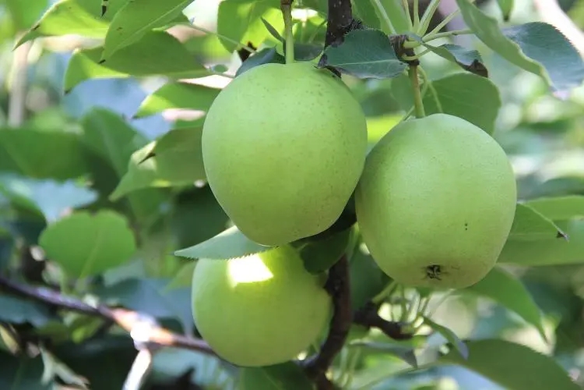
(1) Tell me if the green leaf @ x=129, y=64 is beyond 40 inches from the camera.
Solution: no
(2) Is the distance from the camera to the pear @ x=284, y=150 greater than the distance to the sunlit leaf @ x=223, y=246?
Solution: no
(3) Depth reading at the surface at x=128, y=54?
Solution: 19.8 inches
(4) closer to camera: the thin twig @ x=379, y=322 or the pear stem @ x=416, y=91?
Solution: the pear stem
